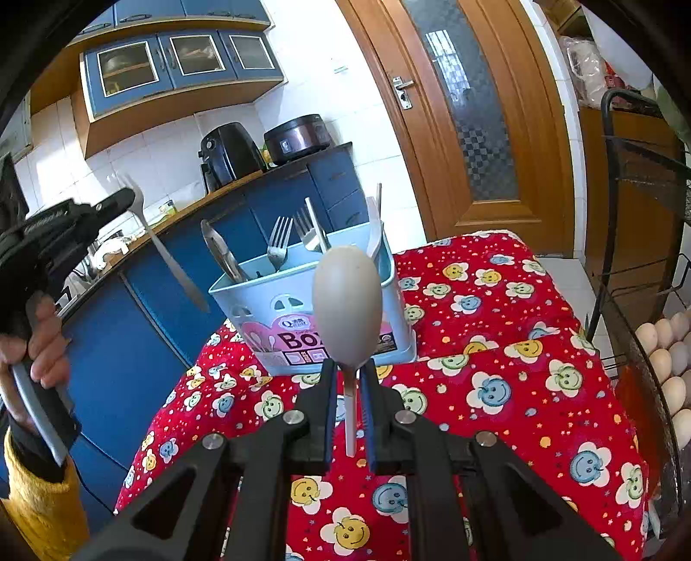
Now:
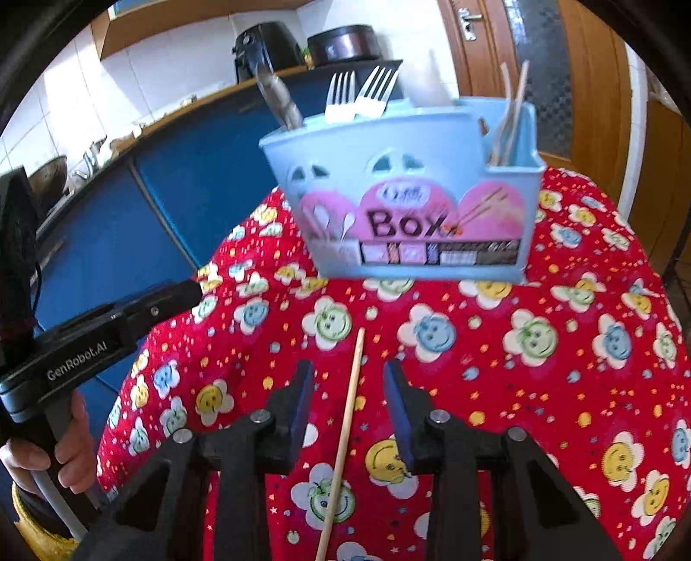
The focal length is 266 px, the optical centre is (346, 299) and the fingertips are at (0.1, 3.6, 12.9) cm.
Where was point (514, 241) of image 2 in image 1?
[387, 335]
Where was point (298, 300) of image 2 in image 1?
[252, 393]
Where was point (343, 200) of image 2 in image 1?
[264, 328]
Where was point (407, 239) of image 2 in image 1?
[310, 348]
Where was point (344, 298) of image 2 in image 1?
[280, 390]
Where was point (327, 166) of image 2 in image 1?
[248, 308]
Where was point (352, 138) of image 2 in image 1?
[257, 291]
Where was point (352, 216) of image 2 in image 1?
[272, 337]
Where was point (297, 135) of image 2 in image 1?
[227, 288]
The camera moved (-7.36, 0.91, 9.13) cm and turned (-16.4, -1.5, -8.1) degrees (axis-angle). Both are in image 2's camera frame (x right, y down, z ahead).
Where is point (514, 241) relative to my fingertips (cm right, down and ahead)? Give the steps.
Same point in image 1: (387, 335)
Lens distortion: too large to triangulate
Depth by eye: about 15.6 cm
Right of the camera: about 11.8 cm
Down from the camera: about -4.1 cm
Offset = (right, down, depth) - fingertips = (11.8, -4.1, 15.6) - (0.1, 3.6, 12.9) = (11.7, -7.7, 2.7) cm
Between the fingers? no
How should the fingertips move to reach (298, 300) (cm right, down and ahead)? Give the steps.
Same point in image 1: (252, 393)
Lens distortion: too large to triangulate
Depth by eye: about 21.9 cm
Right of the camera = (x - centre x) * depth / focal length = (298 - 346) * 21.9 / 266 = -4.0 cm
Down from the camera = (y - centre y) * depth / focal length = (300 - 299) * 21.9 / 266 = 0.1 cm
Offset = (right, down, depth) - fingertips = (-4.0, 0.1, 21.9) - (0.1, 3.6, 12.9) = (-4.1, -3.5, 9.0) cm
Between the fingers? no
